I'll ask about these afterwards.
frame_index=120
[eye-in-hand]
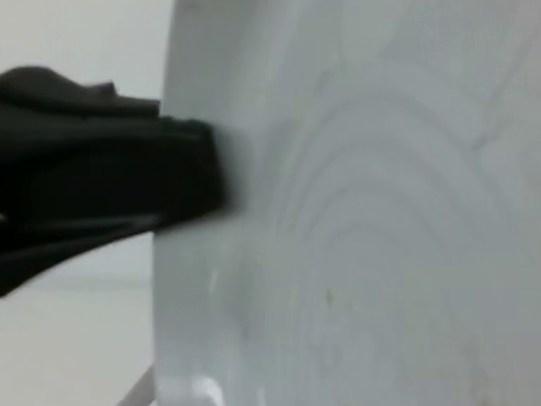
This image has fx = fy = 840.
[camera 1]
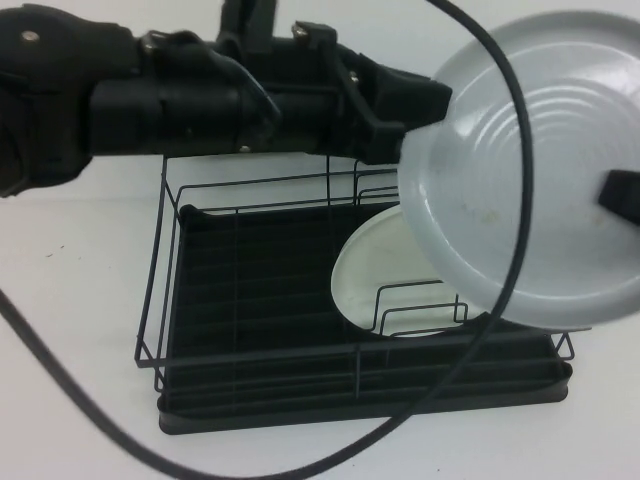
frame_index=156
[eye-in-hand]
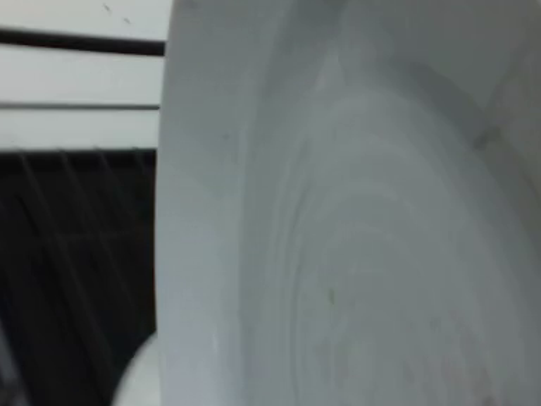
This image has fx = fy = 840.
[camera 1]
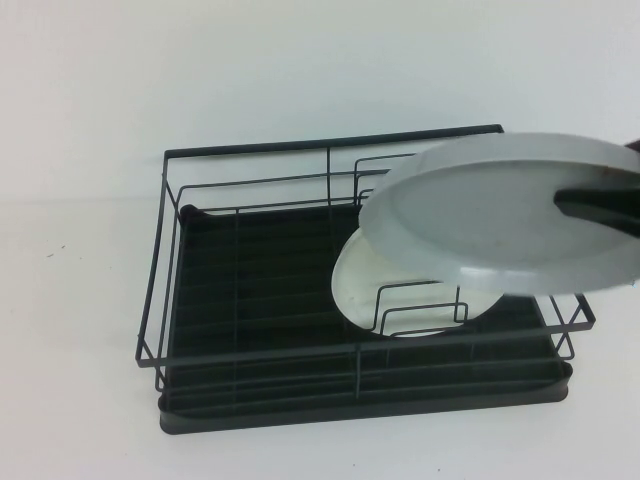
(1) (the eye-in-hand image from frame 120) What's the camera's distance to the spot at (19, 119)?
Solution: 21.6 centimeters
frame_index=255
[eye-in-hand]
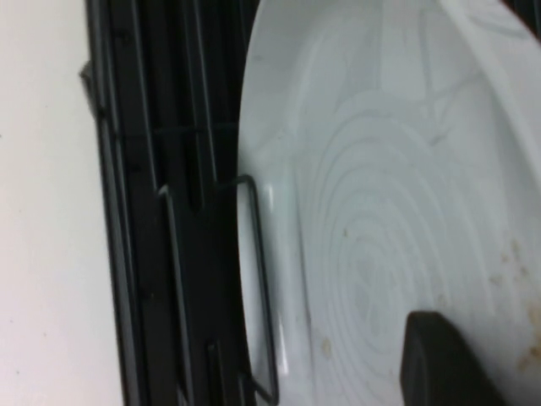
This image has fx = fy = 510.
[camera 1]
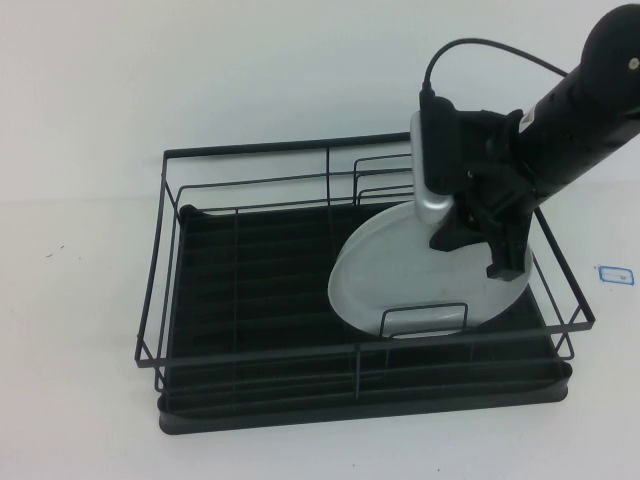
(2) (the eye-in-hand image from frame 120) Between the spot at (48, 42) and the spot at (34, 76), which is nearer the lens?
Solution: the spot at (34, 76)
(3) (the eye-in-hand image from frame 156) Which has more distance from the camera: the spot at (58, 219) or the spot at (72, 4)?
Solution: the spot at (72, 4)
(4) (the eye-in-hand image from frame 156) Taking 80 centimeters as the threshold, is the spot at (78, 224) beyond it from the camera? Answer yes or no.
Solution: no
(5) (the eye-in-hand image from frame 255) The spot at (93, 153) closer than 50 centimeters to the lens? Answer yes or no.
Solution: yes
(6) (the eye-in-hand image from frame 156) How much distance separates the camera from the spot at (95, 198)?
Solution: 50.3 centimeters
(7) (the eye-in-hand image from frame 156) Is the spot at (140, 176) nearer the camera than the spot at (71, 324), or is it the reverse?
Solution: the spot at (71, 324)
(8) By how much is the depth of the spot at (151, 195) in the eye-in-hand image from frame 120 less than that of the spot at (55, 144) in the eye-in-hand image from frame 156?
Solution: 29.4 centimeters
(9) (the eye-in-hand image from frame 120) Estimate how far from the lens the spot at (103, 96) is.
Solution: 23.0 centimeters
